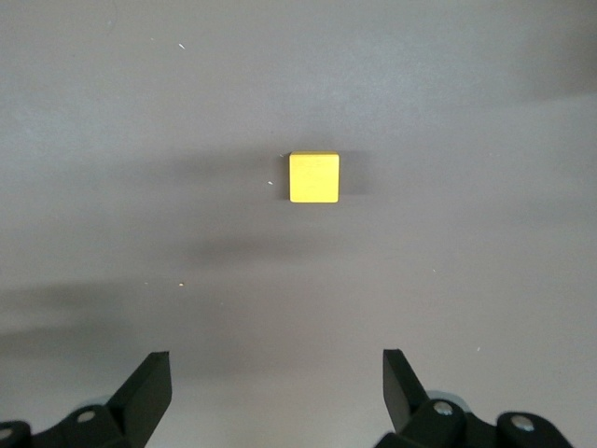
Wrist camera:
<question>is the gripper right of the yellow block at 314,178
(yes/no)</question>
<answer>No.</answer>
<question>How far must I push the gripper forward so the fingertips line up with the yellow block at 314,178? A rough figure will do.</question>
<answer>The yellow block at 314,178: 22 centimetres.</answer>
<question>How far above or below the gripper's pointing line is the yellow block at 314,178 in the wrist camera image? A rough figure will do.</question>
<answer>You need 8 centimetres up.</answer>
